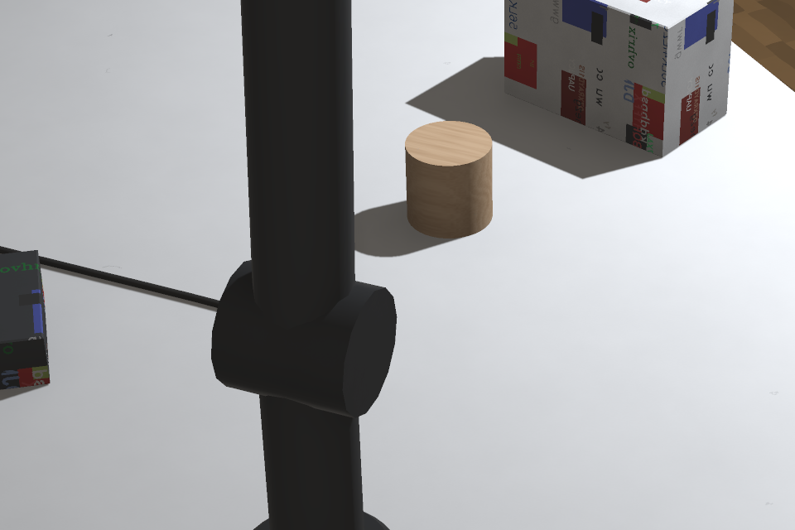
Distance of the cylinder at (x=449, y=179) from the lens?

1.19 m, roughly.

Estimate how far from the lens the spot at pixel (x=158, y=204) is.

1.25 m.

what is distance of the spot at pixel (x=174, y=436) to the camera

Roughly 1.08 m from the viewpoint.

What's the range from the camera to the spot at pixel (x=436, y=139)?

The spot at pixel (x=436, y=139) sits about 1.21 m away.

